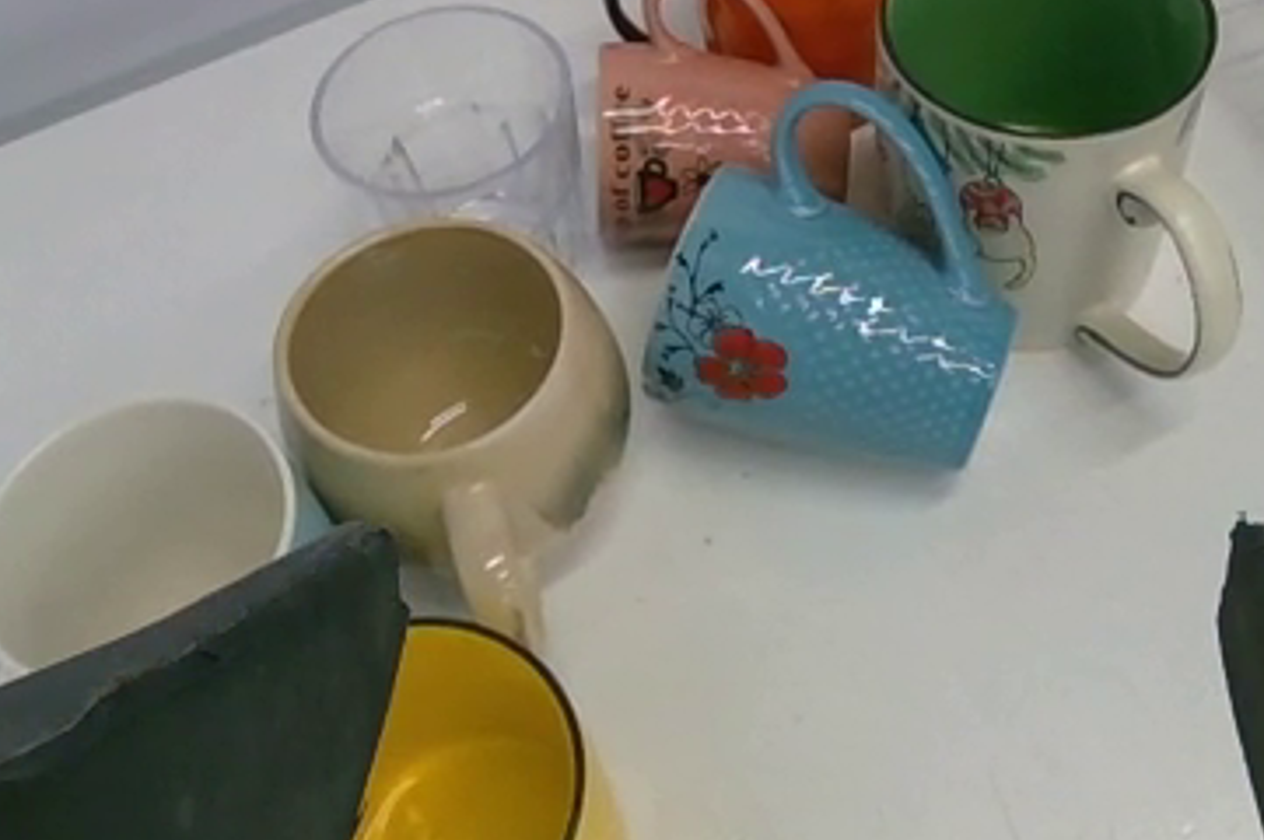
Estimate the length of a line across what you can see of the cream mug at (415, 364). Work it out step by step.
Real size ≈ 10.4 cm
Edges: (307, 284), (594, 496)
Size in the image = √((594 − 307)² + (496 − 284)²) = 357 px
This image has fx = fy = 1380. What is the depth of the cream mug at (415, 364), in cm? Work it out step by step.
Depth = focal length × real size / size in the image = 1380 × 10.4 / 357 = 40.2 cm
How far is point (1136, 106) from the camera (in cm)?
45.4
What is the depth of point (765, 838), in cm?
39.7
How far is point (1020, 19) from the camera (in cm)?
47.1
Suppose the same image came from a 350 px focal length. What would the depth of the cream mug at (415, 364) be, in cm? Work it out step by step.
Depth = focal length × real size / size in the image = 350 × 10.4 / 357 = 10.2 cm
